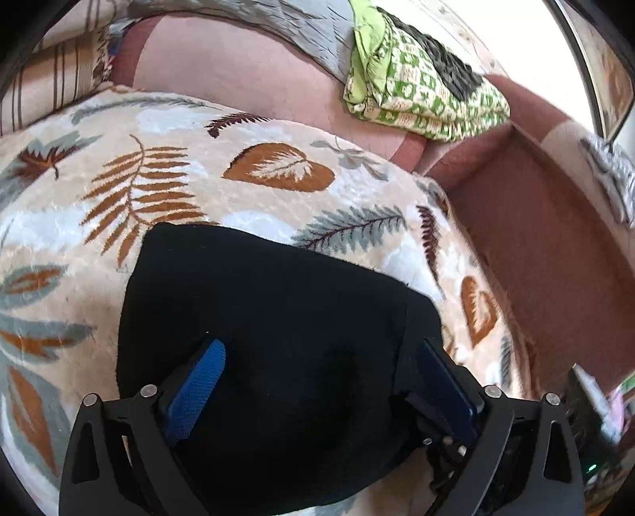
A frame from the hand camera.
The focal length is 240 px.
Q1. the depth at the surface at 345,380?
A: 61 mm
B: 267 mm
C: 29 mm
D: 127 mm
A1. D: 127 mm

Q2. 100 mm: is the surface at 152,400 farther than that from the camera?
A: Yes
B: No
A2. B: No

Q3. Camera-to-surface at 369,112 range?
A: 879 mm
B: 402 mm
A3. B: 402 mm

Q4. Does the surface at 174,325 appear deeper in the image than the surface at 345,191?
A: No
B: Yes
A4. A: No

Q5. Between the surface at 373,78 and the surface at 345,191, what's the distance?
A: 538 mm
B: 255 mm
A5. B: 255 mm

